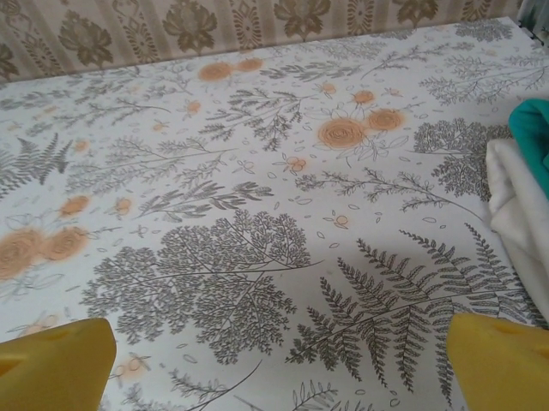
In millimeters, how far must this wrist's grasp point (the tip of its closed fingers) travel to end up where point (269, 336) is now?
108

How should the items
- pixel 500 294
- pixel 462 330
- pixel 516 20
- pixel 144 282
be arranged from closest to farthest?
pixel 462 330
pixel 500 294
pixel 144 282
pixel 516 20

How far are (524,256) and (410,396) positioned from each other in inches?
4.03

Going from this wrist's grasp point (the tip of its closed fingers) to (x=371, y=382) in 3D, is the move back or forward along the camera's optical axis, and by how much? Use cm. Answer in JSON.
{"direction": "forward", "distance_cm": 7.9}

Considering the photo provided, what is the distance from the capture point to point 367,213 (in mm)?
237

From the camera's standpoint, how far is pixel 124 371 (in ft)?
0.626

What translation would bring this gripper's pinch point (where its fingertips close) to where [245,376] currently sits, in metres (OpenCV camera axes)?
(-0.018, 0.058, 0.088)

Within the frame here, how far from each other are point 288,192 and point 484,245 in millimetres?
136

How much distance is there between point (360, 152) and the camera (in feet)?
0.903

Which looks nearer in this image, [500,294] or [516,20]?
[500,294]

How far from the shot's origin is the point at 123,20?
1.356 ft

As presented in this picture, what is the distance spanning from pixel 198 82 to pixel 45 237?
0.220 metres

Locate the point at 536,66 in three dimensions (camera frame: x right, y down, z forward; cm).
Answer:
(24.8, -13.3, 31.7)

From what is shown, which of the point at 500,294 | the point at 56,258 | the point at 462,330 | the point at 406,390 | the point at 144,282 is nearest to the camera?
the point at 462,330

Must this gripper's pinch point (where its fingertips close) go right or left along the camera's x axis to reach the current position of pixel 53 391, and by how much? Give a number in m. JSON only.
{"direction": "left", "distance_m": 0.049}

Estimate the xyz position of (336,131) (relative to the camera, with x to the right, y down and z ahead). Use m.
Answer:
(0.052, -0.065, 0.295)

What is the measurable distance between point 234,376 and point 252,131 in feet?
0.675

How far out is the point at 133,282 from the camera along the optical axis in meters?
0.226

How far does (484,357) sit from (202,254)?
184 mm

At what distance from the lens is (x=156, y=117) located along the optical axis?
34.2 cm

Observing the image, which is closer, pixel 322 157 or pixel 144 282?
pixel 144 282

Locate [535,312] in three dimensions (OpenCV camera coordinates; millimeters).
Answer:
(143, 59, 182)

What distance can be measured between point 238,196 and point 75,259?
12.8 centimetres

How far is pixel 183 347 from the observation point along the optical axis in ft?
0.641

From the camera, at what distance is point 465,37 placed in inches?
14.34

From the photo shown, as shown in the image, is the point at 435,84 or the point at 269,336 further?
the point at 435,84

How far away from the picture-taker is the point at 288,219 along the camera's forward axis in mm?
243
